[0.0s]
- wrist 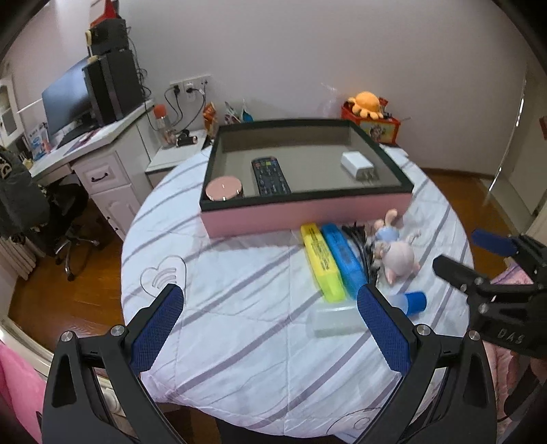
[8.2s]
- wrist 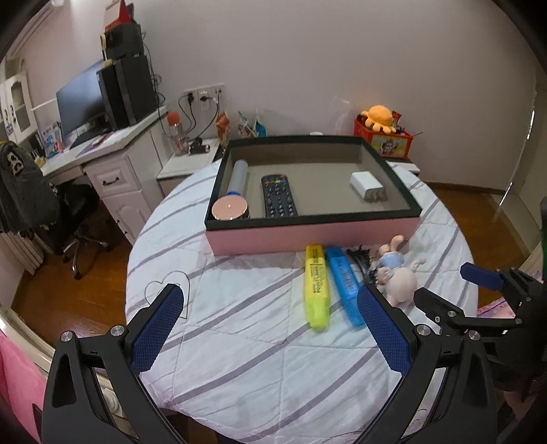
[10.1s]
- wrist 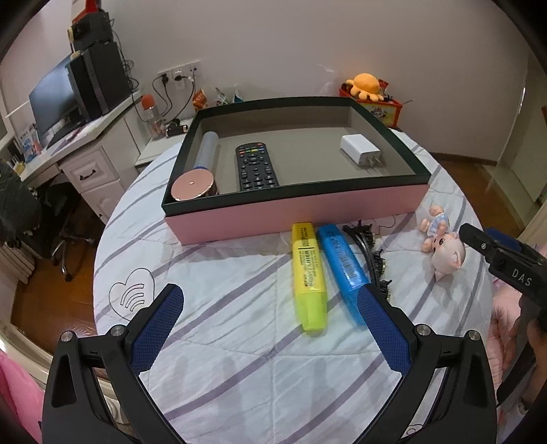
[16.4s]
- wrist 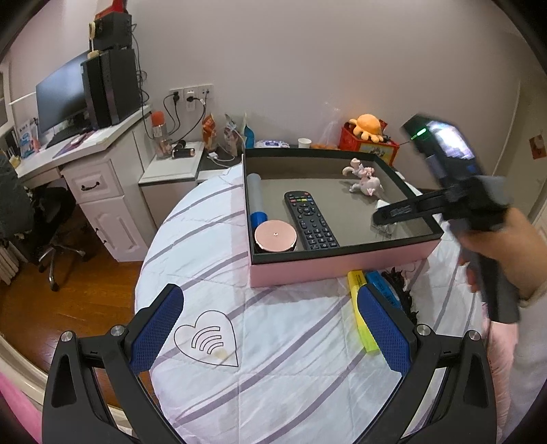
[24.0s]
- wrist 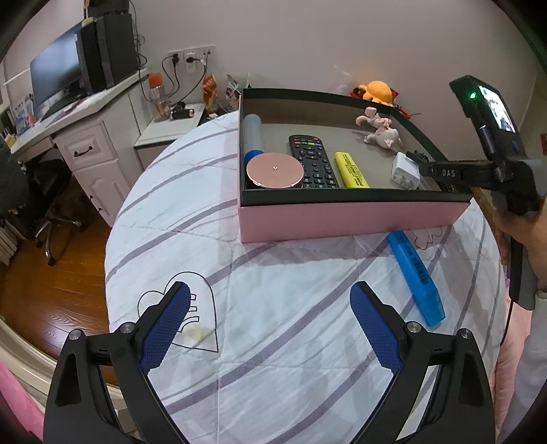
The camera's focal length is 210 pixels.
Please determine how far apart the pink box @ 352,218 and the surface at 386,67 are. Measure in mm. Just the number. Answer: 1298
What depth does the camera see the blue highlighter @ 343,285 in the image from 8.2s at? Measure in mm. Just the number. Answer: 211
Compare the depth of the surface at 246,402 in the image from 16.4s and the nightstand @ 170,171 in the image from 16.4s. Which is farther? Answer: nightstand @ 170,171 in the image from 16.4s
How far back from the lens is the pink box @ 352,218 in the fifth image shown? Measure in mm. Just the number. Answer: 168
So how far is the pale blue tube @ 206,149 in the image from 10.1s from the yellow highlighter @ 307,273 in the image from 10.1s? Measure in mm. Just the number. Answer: 221
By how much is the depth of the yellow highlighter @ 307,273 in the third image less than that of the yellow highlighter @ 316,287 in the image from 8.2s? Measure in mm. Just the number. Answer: 43
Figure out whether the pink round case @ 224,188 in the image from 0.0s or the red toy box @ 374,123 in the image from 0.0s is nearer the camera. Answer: pink round case
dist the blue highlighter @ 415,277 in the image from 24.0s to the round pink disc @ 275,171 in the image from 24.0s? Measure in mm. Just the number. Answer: 154
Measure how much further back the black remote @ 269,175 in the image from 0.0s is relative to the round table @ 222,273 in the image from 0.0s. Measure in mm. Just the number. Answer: 89
